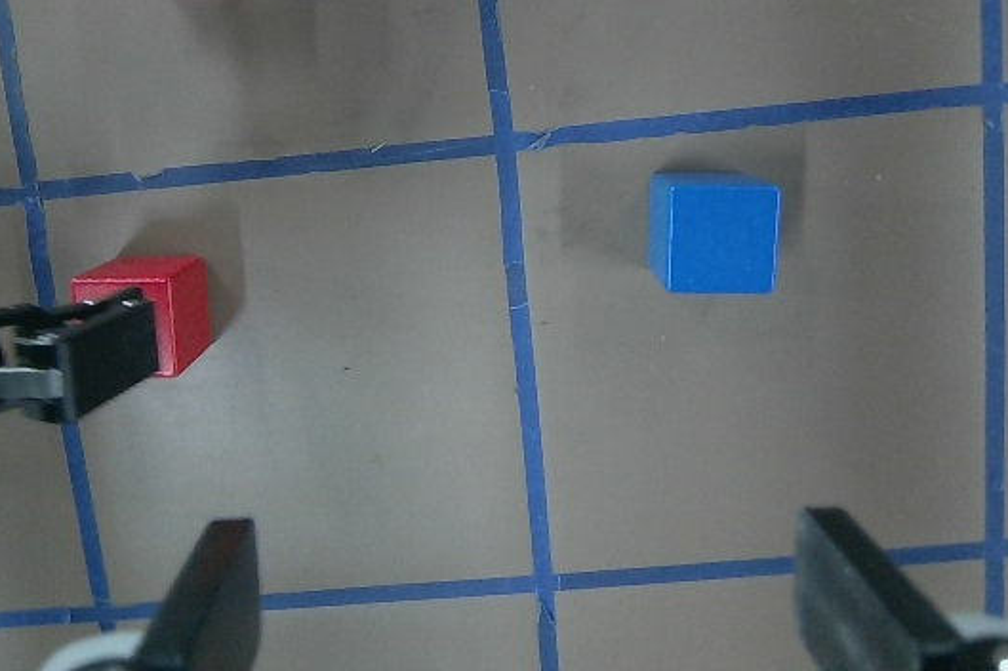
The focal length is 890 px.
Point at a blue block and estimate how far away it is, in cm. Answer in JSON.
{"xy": [711, 218], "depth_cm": 39.4}
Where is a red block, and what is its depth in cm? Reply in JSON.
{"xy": [170, 281], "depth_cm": 41.4}
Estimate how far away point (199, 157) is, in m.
0.45
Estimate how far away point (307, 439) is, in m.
0.47
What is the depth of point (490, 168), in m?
0.45
